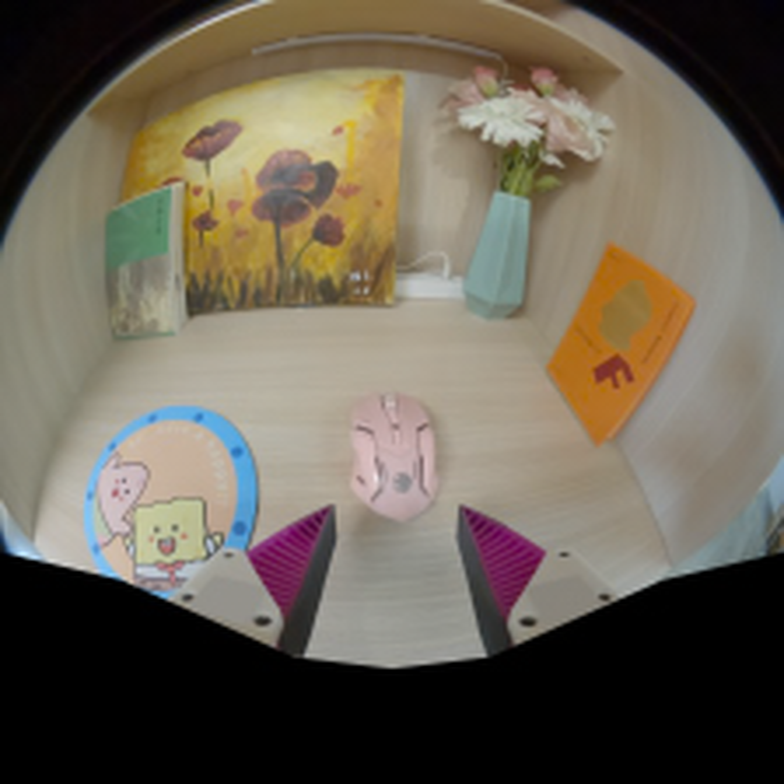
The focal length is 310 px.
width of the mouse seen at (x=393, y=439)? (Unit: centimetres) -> roughly 5.6 centimetres
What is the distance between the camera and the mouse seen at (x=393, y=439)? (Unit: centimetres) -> Approximately 22.3 centimetres.
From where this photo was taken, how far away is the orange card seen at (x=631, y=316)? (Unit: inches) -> I'd estimate 8.9 inches.
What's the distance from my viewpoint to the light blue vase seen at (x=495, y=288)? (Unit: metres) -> Somewhere near 0.403 metres.
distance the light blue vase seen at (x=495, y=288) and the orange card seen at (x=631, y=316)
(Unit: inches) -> Best guess: 8.3 inches.
